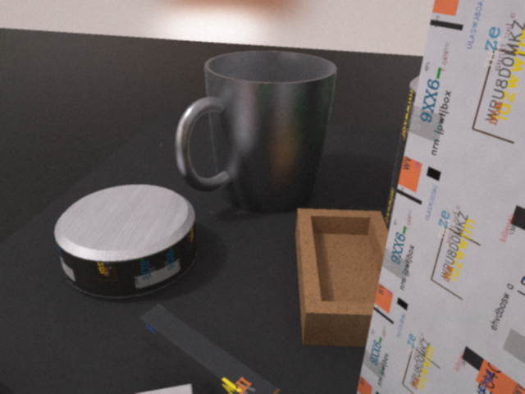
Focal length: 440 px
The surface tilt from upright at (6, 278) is 90 degrees.
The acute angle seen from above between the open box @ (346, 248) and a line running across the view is 89 degrees.
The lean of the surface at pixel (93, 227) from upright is 90 degrees.
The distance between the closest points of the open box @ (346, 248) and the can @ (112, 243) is 67 millimeters.
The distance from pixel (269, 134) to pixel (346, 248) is 94 millimeters.
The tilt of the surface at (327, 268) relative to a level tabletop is 0 degrees.
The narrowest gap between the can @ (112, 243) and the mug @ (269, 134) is 12 millimeters.
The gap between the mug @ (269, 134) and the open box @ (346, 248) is 30 millimeters.
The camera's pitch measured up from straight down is 60 degrees.
